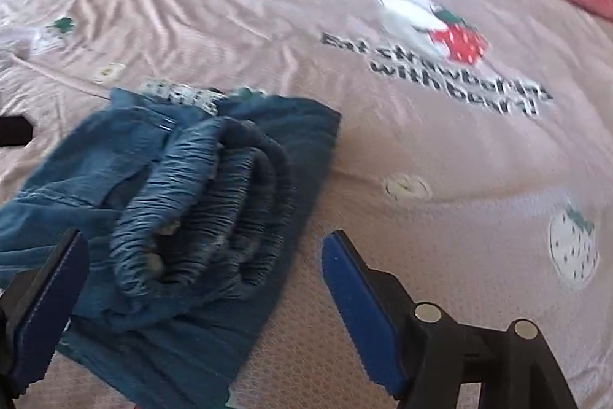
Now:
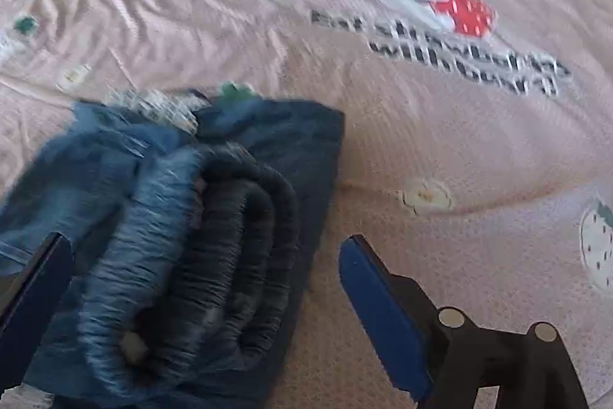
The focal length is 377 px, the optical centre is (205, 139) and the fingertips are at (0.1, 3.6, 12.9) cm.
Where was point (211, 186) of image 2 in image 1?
[226, 150]
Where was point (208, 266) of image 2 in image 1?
[219, 207]
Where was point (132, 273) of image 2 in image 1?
[160, 202]
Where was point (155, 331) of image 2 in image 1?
[174, 252]
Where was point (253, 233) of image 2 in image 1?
[256, 194]
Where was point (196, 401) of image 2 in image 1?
[197, 331]
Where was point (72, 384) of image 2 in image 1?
[95, 301]
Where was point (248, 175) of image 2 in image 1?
[257, 144]
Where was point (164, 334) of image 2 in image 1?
[181, 253]
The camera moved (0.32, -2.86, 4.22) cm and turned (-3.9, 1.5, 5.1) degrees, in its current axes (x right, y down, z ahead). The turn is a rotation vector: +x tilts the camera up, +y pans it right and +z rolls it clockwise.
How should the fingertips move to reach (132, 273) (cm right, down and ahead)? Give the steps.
In image 1: (160, 202)
Lens distortion: small
Corrected for the turn = (160, 202) rotated by (3.9, -1.5, -5.1) degrees = (155, 180)
Shift in y = 180 − 273 = -93 px
Pixels from centre = 180 − 139 = 41 px
Depth = (focal length × move down − pixels from centre × move ahead) ÷ shift = (377 × (-2.86) − 41 × 4.22) ÷ (-93) = (-1078.22 − 173.02) ÷ (-93) = -1251.24 ÷ (-93) = 13.5 cm
Right of the camera ≈ -2.8 cm
Down from the camera ≈ 5.0 cm
Offset = (right, down, depth) − fingertips = (-2.8, 5.0, 13.5) − (0.1, 3.6, 12.9) = (-2.9, 1.4, 0.6) cm
Between the fingers? maybe
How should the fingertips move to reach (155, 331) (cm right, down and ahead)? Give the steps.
In image 1: (174, 252)
Lens distortion: too large to triangulate
Estimated depth ≈ 12.3 cm
Right of the camera ≈ -1.8 cm
Down from the camera ≈ 7.0 cm
Offset = (right, down, depth) − fingertips = (-1.8, 7.0, 12.3) − (0.1, 3.6, 12.9) = (-1.9, 3.4, -0.6) cm
Between the fingers? no
